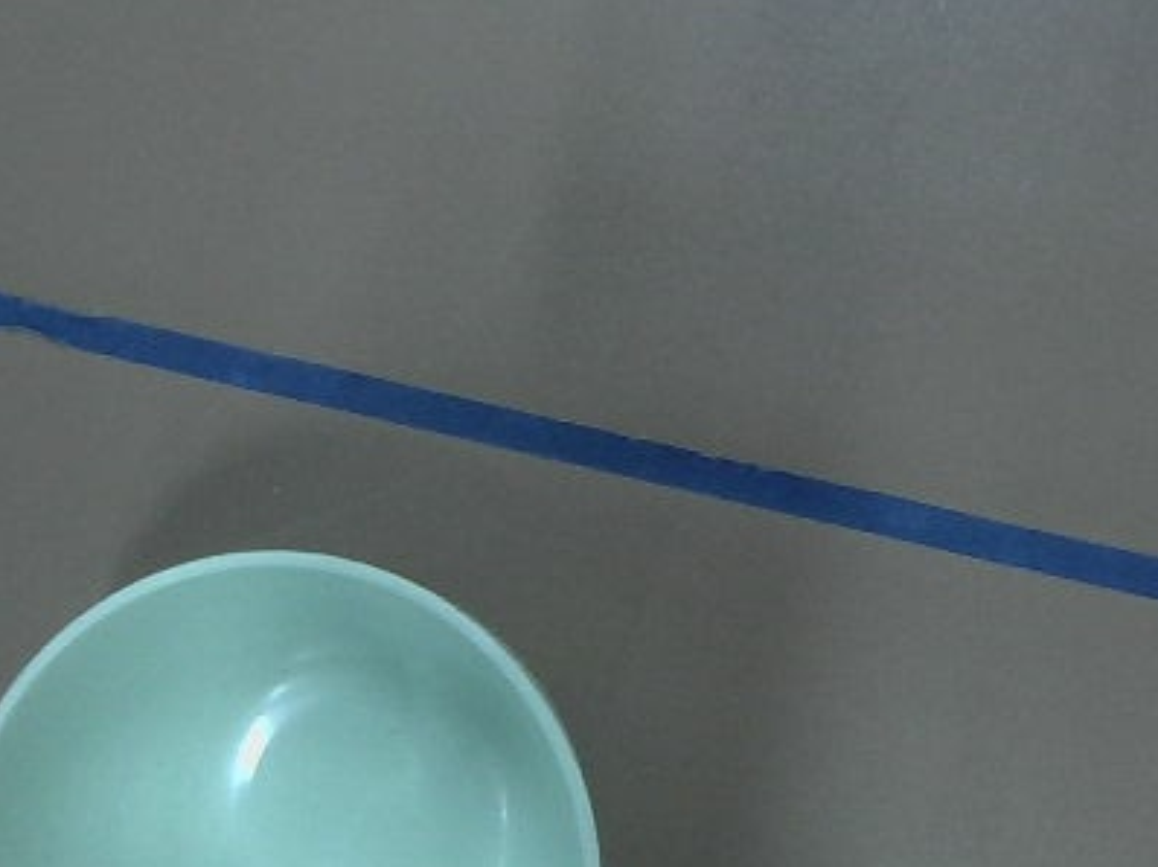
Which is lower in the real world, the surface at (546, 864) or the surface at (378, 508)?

surface at (378, 508)

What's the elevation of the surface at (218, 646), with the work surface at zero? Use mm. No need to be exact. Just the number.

31

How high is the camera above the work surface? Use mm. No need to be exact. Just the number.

325

